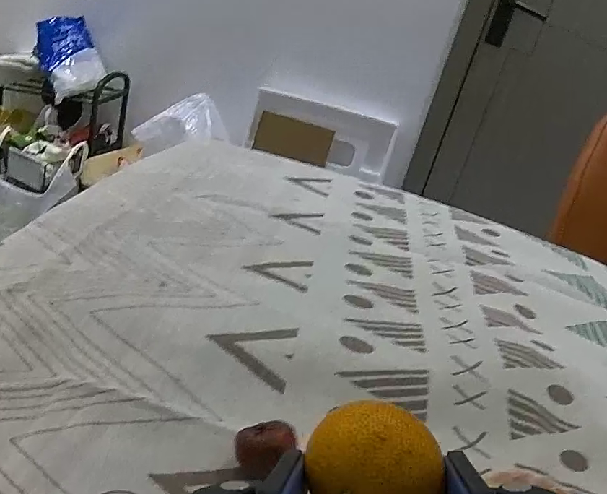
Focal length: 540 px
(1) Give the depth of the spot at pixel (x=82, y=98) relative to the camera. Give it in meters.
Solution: Roughly 1.670 m from the viewpoint.
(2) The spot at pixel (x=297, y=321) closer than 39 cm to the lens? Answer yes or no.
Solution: yes
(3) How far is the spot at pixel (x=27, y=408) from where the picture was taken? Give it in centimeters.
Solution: The camera is 19.9 cm from the spot at pixel (x=27, y=408).
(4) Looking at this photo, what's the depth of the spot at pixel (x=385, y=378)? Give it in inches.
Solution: Roughly 10.3 in.
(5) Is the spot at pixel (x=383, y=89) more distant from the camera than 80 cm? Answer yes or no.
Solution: yes
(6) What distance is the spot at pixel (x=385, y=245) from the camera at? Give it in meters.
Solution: Estimated at 0.409 m.
